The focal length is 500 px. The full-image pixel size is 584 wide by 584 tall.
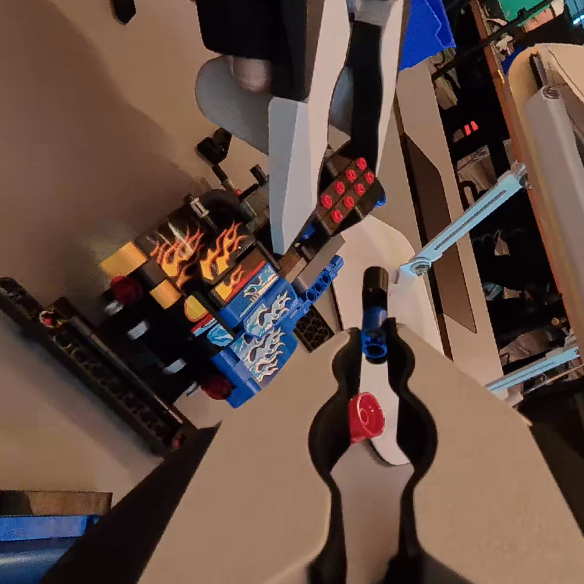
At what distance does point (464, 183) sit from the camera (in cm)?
273.5

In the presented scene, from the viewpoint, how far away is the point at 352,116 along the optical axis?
279 millimetres

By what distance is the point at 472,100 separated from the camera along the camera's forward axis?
2.62m

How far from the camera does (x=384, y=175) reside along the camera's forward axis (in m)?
0.55

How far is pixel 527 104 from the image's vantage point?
0.36 metres

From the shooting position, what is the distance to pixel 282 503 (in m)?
0.07

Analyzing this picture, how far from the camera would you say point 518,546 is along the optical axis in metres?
0.06
